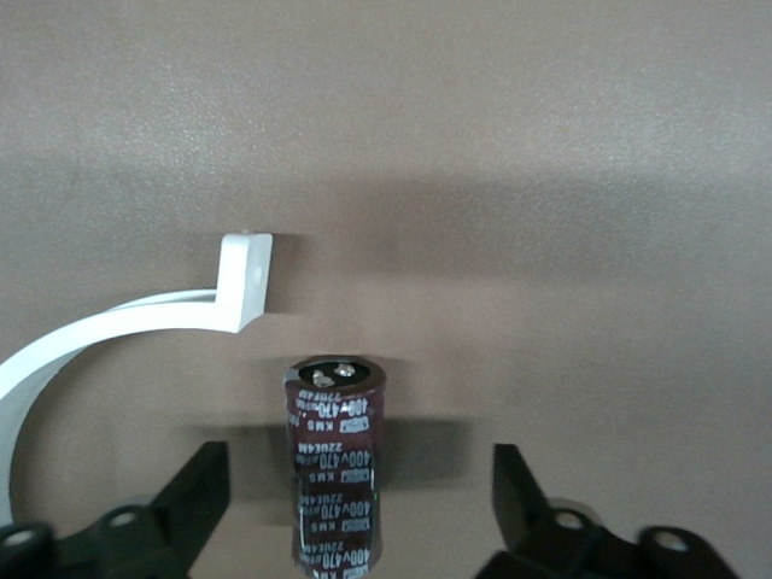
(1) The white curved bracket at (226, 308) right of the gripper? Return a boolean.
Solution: False
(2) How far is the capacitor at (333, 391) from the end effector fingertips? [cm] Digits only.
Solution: 5.3
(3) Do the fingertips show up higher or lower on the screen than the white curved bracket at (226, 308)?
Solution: Lower
